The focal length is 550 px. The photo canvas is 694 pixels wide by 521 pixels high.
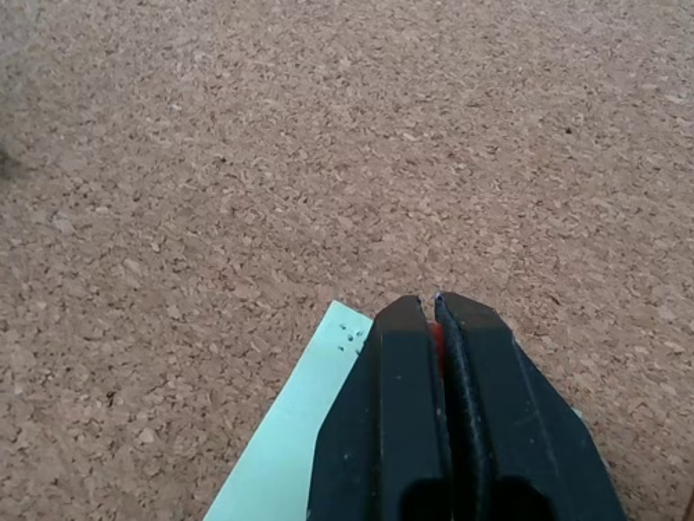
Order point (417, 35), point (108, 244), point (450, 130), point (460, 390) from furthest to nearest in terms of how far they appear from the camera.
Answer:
1. point (417, 35)
2. point (450, 130)
3. point (108, 244)
4. point (460, 390)

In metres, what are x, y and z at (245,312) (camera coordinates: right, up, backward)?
(-0.020, -0.010, -0.108)

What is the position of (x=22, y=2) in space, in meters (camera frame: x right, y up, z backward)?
(-0.094, 0.075, -0.162)

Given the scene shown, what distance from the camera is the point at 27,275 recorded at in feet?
0.368

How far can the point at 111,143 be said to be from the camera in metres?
0.132

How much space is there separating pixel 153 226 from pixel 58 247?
0.019 m

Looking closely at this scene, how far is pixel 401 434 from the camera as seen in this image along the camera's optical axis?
6.2 centimetres

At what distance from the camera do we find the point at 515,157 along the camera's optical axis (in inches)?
5.21

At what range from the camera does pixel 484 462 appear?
0.195 ft

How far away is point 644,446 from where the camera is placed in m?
0.094

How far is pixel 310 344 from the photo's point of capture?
10.4cm

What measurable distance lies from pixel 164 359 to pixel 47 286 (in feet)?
0.098

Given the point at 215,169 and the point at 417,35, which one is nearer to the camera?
the point at 215,169

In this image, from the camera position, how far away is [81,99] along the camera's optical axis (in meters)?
0.141

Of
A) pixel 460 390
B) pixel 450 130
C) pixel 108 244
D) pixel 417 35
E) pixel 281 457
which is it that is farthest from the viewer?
pixel 417 35

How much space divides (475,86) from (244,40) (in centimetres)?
6.6

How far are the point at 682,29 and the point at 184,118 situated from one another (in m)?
0.151

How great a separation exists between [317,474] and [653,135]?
126 millimetres

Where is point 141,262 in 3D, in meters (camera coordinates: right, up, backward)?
(-0.042, 0.000, -0.114)

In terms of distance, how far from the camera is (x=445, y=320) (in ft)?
0.299

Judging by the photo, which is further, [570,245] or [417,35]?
[417,35]
